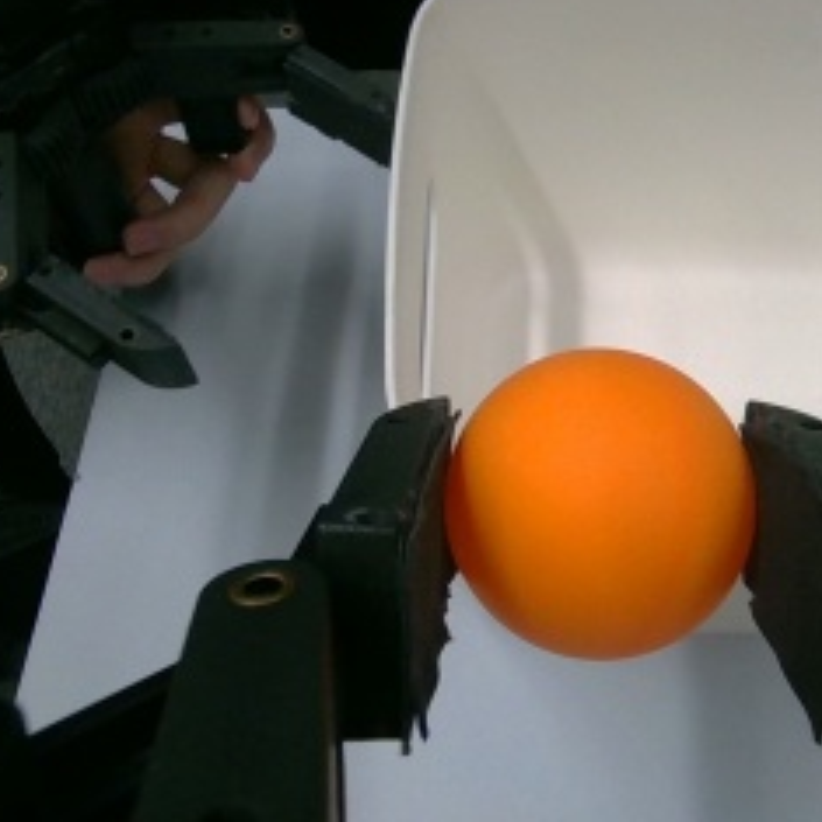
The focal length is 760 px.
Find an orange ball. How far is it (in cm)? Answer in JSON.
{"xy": [599, 473], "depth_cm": 8.3}
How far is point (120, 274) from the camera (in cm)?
28.0
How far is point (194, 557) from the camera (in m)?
0.294
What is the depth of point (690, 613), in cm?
8.7
